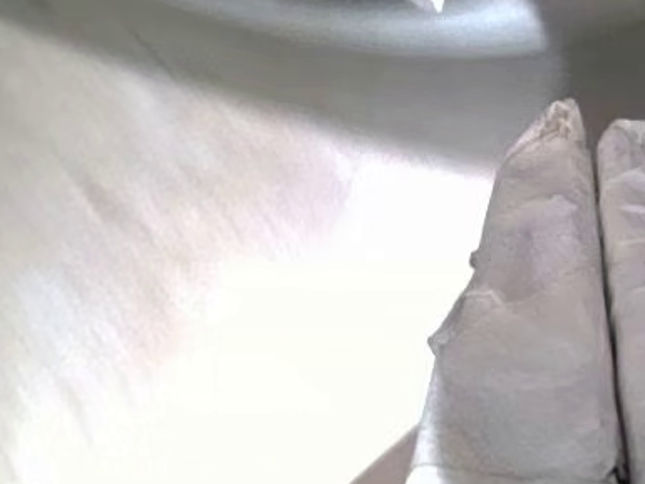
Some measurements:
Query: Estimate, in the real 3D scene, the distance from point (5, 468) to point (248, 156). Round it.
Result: I'd say 13 inches.
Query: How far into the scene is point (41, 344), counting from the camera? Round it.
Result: I'd say 39 inches.
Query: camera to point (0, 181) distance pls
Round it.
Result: 40 inches.
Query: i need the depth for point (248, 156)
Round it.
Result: That's 38 inches.
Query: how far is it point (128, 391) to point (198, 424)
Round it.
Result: It's about 3 inches.
